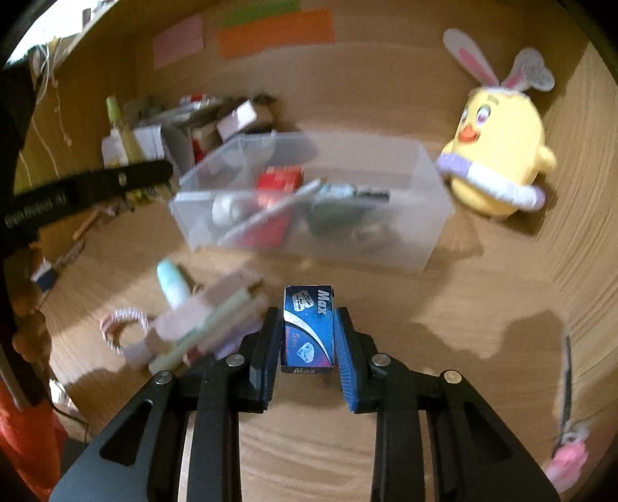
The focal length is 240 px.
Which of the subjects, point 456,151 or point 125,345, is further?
point 456,151

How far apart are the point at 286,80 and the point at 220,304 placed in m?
0.36

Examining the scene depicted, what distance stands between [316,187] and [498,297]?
22.8 cm

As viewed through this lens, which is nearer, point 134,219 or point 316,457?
point 316,457

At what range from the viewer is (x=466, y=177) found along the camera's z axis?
20.6 cm

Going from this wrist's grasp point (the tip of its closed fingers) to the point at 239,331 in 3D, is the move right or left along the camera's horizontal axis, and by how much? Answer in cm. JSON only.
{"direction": "left", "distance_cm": 4.9}

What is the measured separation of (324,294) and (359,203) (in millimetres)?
74

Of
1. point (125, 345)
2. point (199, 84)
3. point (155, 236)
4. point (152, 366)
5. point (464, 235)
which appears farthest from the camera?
point (199, 84)

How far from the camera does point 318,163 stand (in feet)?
1.01

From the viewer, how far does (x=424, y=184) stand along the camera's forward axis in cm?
22.4

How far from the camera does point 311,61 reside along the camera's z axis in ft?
0.94

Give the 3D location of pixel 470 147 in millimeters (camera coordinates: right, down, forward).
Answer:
(194, -128, 208)

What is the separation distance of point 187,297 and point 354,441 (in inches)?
7.00

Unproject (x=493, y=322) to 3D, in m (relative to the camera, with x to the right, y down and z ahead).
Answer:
(0.166, 0.058, 0.156)

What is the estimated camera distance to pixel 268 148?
0.31 m

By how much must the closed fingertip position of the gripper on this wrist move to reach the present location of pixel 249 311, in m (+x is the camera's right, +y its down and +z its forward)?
(-0.044, 0.006, 0.050)

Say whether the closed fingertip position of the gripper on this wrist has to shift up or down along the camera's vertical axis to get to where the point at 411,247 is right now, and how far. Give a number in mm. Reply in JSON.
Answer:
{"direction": "up", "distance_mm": 44}

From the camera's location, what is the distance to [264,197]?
182mm

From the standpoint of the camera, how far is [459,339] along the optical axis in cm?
15.3

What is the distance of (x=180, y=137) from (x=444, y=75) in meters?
0.42

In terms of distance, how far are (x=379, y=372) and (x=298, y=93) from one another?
1.347 ft

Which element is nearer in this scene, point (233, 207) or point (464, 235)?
point (233, 207)

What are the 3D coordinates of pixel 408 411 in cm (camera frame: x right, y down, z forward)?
(2.9, 4.3, 5.2)

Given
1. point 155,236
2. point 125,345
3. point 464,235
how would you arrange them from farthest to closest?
1. point 155,236
2. point 464,235
3. point 125,345

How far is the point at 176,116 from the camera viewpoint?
0.919 ft

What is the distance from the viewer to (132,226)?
1.045ft

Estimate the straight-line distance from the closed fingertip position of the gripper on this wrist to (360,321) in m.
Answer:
0.07
